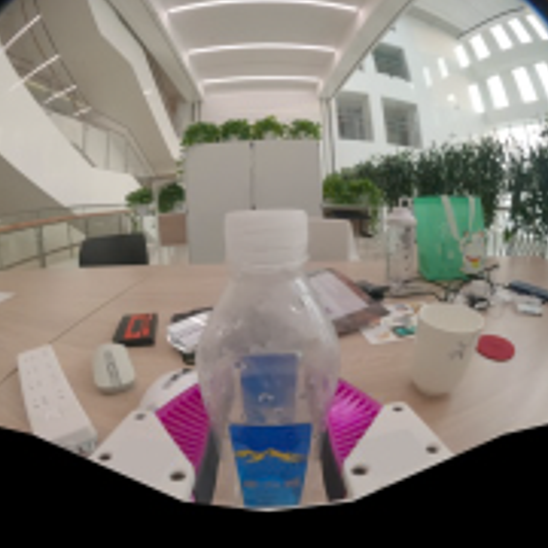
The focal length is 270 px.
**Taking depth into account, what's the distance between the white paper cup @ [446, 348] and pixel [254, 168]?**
About 2885 mm

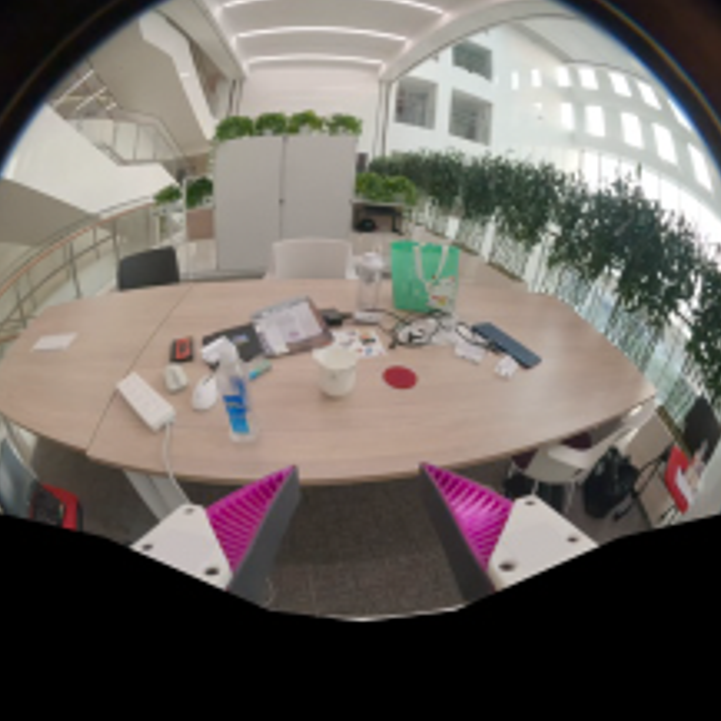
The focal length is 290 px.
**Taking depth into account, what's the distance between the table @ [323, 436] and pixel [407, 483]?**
About 1130 mm

